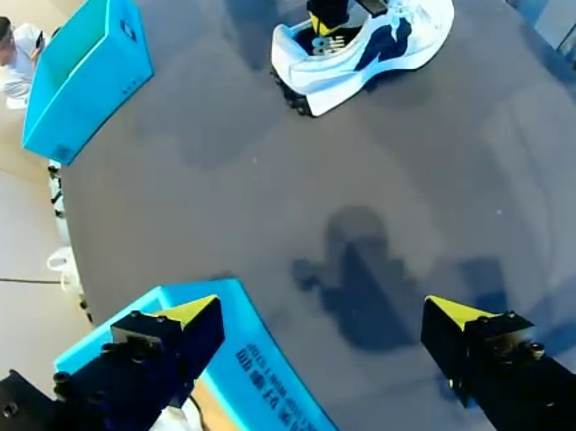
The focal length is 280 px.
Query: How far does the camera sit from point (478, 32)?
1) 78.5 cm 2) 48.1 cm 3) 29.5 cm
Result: 3
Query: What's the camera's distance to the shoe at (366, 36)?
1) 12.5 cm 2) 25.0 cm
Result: 2
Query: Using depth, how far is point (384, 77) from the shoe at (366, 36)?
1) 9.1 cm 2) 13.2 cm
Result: 1
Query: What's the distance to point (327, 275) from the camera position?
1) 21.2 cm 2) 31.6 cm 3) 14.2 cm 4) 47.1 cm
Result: 2
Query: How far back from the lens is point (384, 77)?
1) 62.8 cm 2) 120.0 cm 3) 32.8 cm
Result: 3
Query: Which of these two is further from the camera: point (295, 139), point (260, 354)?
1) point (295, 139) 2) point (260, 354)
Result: 1
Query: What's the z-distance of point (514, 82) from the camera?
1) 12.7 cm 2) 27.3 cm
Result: 2
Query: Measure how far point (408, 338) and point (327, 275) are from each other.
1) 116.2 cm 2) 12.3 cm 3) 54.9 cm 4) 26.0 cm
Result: 2
